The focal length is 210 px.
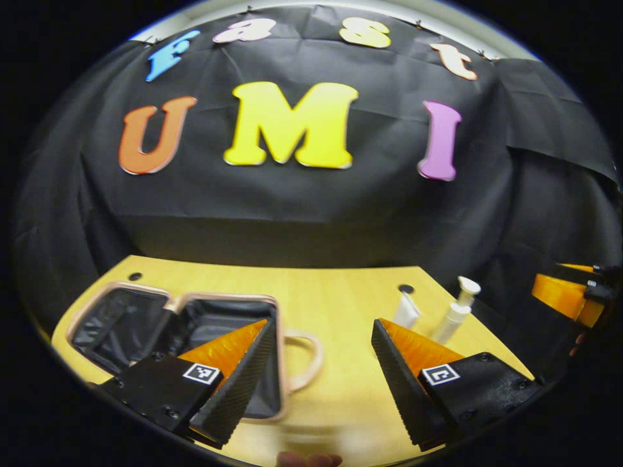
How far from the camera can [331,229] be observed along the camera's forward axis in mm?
544

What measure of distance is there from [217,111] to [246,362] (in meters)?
0.577

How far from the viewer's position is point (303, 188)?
0.493 metres

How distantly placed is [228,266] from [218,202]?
0.698ft

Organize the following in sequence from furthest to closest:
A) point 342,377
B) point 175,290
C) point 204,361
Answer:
1. point 175,290
2. point 342,377
3. point 204,361

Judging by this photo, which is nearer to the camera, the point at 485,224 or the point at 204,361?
the point at 204,361

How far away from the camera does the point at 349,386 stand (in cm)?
23.6

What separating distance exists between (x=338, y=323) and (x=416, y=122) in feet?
2.060

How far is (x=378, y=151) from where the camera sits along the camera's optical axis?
18.76 inches

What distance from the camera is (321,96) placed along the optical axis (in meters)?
0.412

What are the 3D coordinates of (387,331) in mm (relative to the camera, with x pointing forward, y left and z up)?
(113, -48, -73)

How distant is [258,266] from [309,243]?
0.169 m

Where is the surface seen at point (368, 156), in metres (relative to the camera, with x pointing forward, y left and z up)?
(0.480, -0.142, 0.225)

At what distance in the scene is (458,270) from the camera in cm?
62.4

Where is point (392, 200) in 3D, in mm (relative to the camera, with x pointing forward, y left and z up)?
(522, -218, 102)

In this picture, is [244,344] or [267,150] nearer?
[244,344]

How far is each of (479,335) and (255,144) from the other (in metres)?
0.789

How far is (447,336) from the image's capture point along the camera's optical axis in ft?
0.902

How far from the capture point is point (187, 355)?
0.077 metres

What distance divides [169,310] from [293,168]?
0.436 metres

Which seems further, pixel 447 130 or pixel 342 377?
pixel 447 130

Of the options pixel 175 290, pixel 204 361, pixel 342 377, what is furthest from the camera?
pixel 175 290

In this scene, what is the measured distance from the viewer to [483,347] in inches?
10.80
